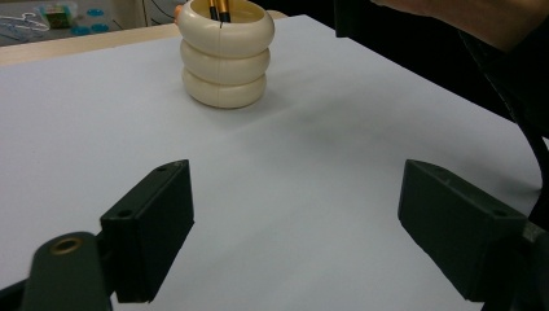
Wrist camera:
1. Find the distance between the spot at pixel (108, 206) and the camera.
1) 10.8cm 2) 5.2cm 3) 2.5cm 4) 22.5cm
4
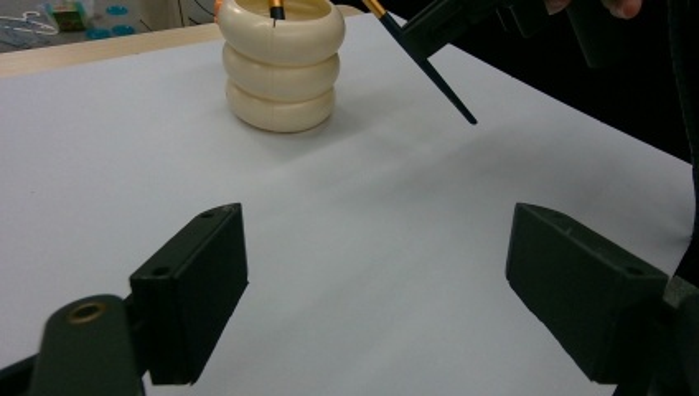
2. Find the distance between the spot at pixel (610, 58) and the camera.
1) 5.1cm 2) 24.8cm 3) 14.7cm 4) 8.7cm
2
